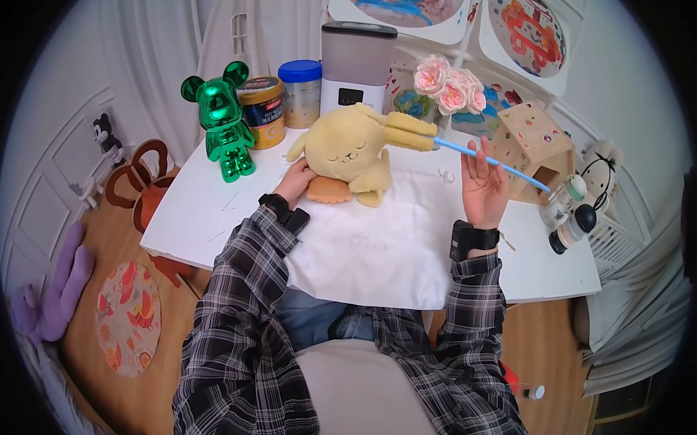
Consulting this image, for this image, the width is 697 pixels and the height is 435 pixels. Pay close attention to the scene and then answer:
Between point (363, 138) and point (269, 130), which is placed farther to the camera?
point (269, 130)

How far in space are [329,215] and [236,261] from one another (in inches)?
8.36

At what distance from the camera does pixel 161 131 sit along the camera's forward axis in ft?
3.73

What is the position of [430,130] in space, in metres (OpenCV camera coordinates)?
(0.119, -0.127, 0.303)

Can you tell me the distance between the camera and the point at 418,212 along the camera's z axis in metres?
0.49

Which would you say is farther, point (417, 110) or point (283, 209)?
point (417, 110)

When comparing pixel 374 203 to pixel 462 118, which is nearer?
pixel 374 203

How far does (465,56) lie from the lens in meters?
0.58

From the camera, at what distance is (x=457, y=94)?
436 mm

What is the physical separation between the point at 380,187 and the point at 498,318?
34.9 cm

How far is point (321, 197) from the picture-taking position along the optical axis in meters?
0.46

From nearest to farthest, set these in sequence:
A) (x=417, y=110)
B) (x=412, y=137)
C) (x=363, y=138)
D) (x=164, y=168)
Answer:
(x=412, y=137) → (x=363, y=138) → (x=417, y=110) → (x=164, y=168)

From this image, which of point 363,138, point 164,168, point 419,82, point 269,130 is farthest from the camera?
point 164,168

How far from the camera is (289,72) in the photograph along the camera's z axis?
495 mm

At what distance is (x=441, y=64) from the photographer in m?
0.44

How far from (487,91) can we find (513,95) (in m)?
0.14

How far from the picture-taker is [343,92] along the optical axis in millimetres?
518

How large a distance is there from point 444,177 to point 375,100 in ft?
0.88

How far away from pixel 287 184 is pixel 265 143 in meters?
0.23

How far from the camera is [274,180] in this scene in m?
0.53

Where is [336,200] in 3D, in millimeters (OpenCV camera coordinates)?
(-25, -35, 470)

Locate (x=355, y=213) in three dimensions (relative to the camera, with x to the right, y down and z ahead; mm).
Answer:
(14, -8, 481)

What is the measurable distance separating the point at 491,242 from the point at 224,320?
0.43m
